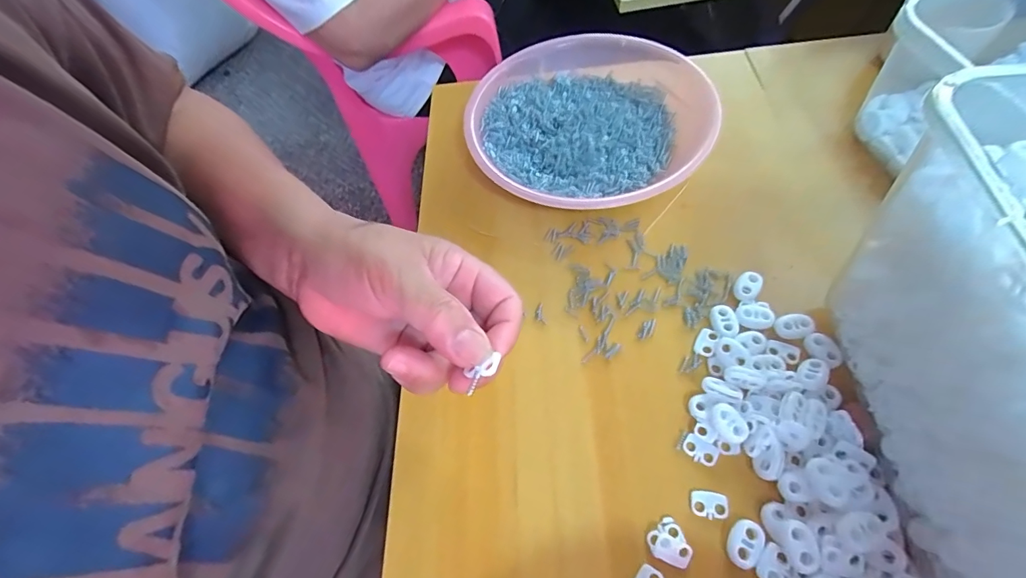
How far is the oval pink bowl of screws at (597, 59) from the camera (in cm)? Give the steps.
Endpoints: (463, 118), (722, 118)
Actual span ~ 21.0 cm
Apparent span = 722 - 463 = 259 px
Focal length ~ 440 px
Depth = focal length * actual span / apparent span = 440 * 21.0 / 259 = 35.7 cm
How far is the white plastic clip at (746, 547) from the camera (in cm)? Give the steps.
Endpoints: (746, 519), (746, 570)
Actual span ~ 2.5 cm
Apparent span = 570 - 519 = 51 px
Depth = focal length * actual span / apparent span = 440 * 2.5 / 51 = 21.6 cm
